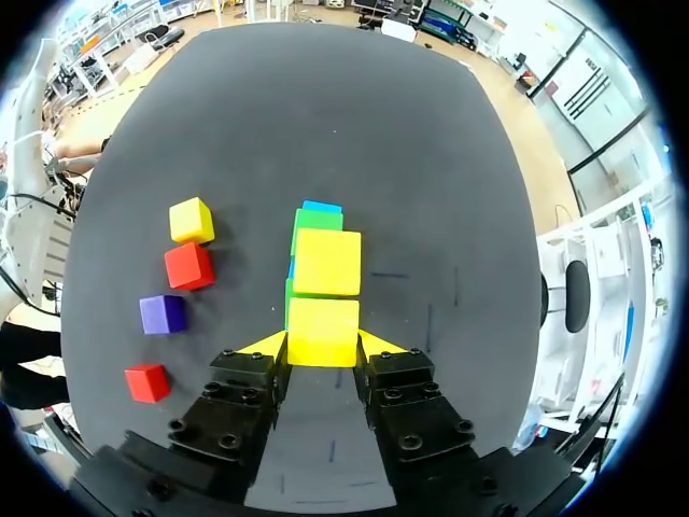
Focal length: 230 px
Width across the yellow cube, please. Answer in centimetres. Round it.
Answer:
3
